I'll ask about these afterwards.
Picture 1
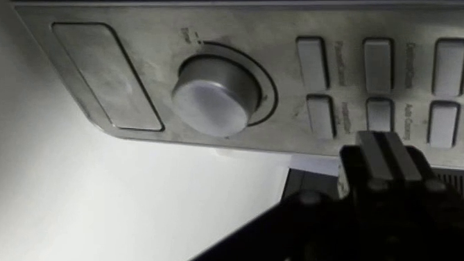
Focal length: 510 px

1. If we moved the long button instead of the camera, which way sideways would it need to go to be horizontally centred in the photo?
left
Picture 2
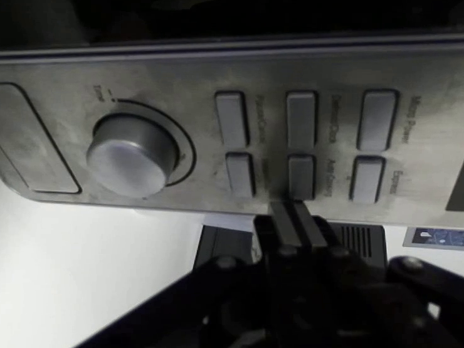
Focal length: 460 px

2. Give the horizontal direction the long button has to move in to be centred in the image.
left
